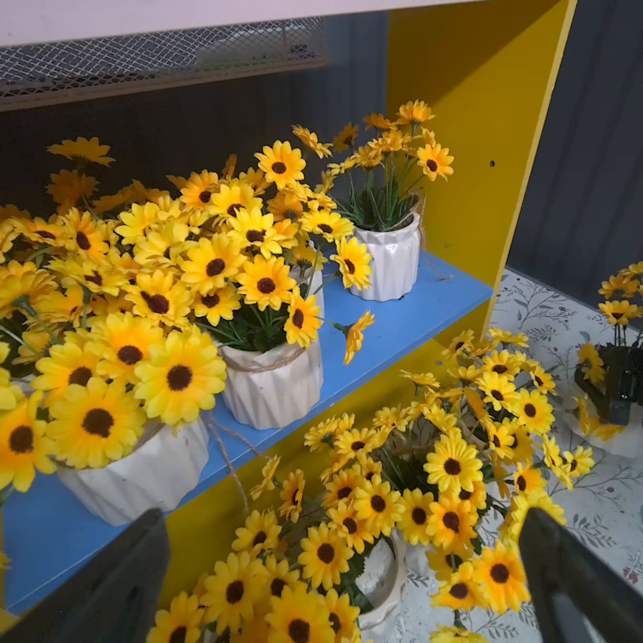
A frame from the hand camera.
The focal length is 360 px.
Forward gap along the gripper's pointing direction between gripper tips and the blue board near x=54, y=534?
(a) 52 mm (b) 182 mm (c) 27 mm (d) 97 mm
d
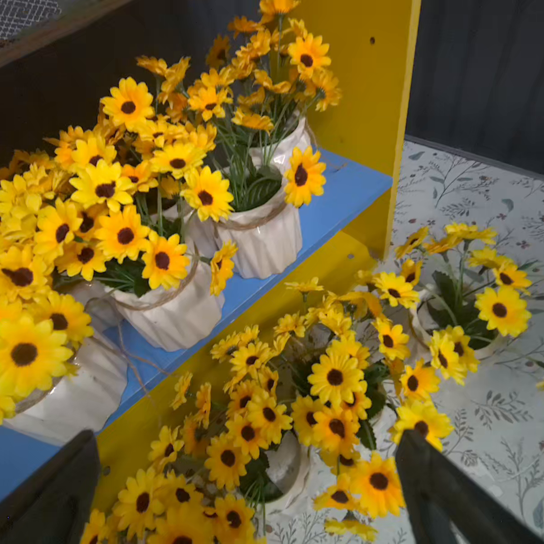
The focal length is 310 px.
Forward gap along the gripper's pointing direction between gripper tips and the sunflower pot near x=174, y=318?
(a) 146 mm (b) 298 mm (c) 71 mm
a
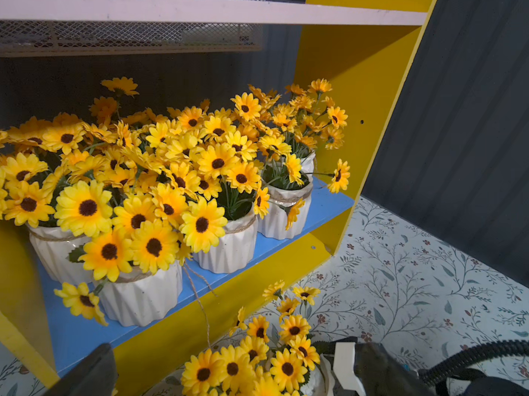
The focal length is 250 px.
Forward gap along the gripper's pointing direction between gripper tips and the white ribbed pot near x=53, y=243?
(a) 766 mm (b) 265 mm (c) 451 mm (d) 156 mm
d
